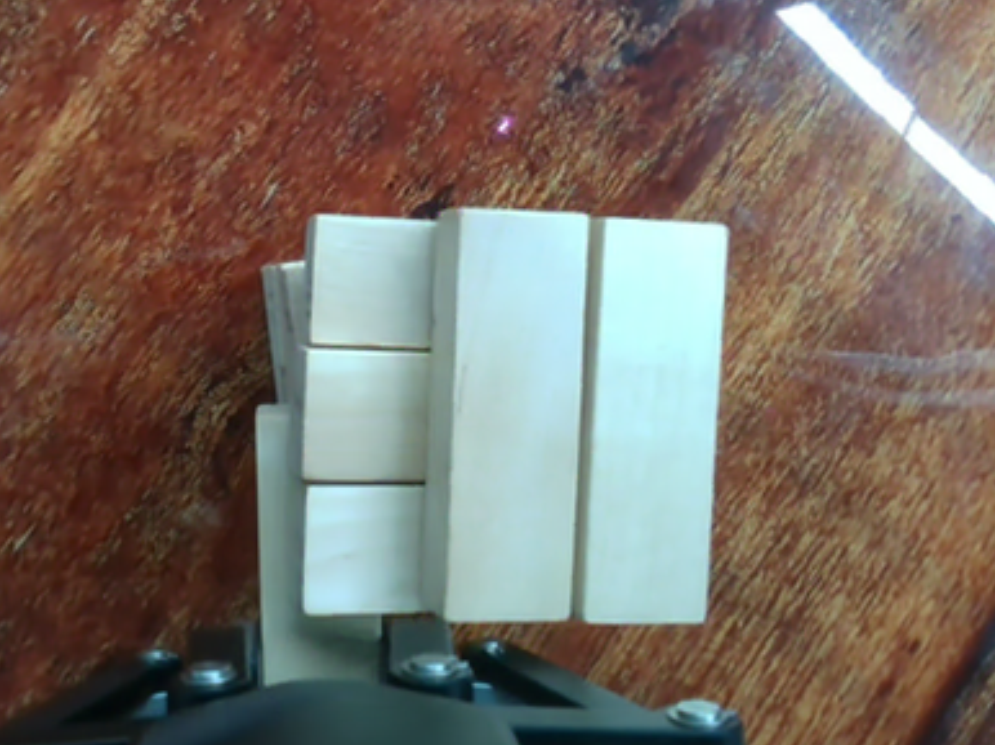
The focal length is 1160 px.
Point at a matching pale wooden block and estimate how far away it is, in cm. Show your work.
Position in the image: (656, 256)
Endpoints: (641, 622), (660, 223)
Size in pixels = √((660 - 641)² + (622 - 223)²) = 399 px
True size ≈ 7.5 cm
Depth = focal length × true size / size in pixels = 1160 × 7.5 / 399 = 21.8 cm
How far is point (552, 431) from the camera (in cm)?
21.7
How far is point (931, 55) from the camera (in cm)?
33.9
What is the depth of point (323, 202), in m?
0.311
